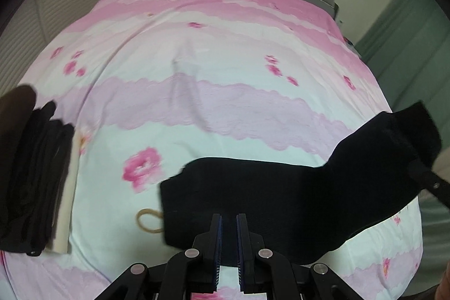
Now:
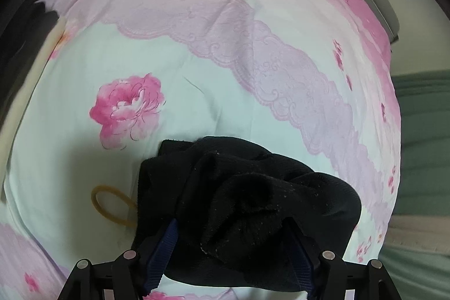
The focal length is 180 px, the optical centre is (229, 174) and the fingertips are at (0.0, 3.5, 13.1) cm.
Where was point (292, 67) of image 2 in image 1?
[236, 99]
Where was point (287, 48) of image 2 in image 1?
[227, 88]
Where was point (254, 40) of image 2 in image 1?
[201, 97]
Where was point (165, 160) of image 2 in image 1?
[170, 181]
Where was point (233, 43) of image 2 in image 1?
[189, 106]
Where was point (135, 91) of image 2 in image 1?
[144, 158]
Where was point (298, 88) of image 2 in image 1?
[246, 111]
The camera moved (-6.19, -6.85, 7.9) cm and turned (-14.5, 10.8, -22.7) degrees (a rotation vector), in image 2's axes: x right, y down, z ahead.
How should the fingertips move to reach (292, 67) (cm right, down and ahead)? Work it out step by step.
Same point in image 1: (236, 99)
Lens distortion: too large to triangulate
Depth ~ 21.1 cm
Right of the camera ~ 8.8 cm
Down from the camera ~ -15.0 cm
From the fingertips = (right, down, depth) - fingertips = (8.8, -15.0, 21.1) - (0.0, 3.5, 13.1) = (8.8, -18.5, 8.0) cm
Between the fingers? no
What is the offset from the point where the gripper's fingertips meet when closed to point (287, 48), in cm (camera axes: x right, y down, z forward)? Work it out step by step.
Same point in image 1: (227, 88)
Lens distortion: too large to triangulate
Depth ~ 20.4 cm
Right of the camera ~ 8.4 cm
Down from the camera ~ -18.2 cm
From the fingertips = (right, down, depth) - fingertips = (8.4, -18.2, 20.4) - (0.0, 3.5, 13.1) = (8.4, -21.7, 7.3) cm
Between the fingers? no
